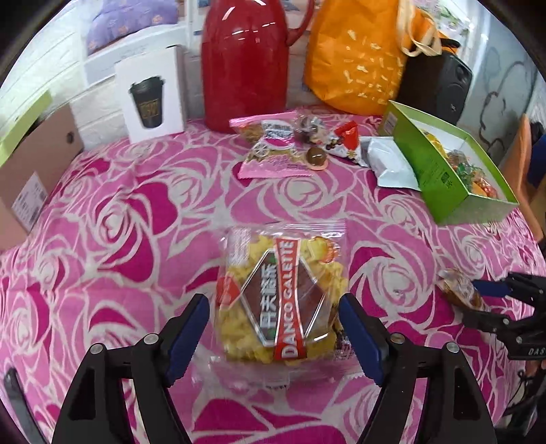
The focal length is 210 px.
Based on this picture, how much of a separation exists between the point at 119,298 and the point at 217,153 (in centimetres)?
19.1

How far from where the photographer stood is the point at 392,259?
6.83 inches

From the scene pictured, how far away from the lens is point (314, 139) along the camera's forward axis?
24.7 centimetres

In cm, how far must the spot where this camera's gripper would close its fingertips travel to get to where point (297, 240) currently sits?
3.9

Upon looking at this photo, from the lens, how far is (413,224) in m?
0.203

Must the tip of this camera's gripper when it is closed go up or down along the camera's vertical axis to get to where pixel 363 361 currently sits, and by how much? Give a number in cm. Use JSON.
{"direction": "down", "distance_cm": 1.8}

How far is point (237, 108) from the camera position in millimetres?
255

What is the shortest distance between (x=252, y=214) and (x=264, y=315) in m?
0.101

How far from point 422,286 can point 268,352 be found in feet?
0.513

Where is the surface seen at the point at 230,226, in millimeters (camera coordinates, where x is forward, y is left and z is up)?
(177, 37, 11)

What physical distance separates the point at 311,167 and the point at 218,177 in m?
0.105

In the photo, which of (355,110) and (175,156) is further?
(355,110)

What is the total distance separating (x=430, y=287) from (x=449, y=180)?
0.133m

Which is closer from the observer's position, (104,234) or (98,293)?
(98,293)

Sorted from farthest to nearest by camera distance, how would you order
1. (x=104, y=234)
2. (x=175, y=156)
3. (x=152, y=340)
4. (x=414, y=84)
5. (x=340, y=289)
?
1. (x=414, y=84)
2. (x=175, y=156)
3. (x=104, y=234)
4. (x=340, y=289)
5. (x=152, y=340)

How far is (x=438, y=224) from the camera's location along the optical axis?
0.209 metres

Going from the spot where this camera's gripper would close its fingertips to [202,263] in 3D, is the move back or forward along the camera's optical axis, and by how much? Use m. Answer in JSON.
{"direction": "forward", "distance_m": 0.027}

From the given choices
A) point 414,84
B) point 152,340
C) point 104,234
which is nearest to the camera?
point 152,340

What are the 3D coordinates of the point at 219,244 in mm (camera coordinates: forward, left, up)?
(167, 44, -4)

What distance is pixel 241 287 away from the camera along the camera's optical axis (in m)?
0.118

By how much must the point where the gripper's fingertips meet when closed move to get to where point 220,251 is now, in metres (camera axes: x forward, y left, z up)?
(0.033, 0.042, 0.025)

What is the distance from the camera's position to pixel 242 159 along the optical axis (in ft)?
0.750

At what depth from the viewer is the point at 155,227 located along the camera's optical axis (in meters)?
0.171

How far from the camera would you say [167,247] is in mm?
162

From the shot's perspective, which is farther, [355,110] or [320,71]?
[355,110]

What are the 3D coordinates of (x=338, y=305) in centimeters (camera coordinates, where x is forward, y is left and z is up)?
(11.7, -3.8, -3.9)

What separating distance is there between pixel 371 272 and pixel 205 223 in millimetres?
149
